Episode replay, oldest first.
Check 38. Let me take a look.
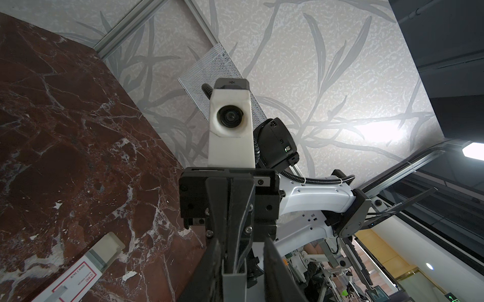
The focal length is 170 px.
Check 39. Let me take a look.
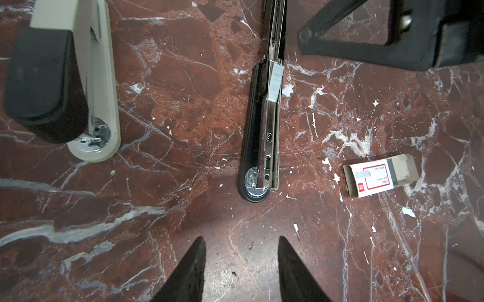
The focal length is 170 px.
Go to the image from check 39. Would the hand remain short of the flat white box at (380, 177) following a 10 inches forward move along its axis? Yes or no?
No.

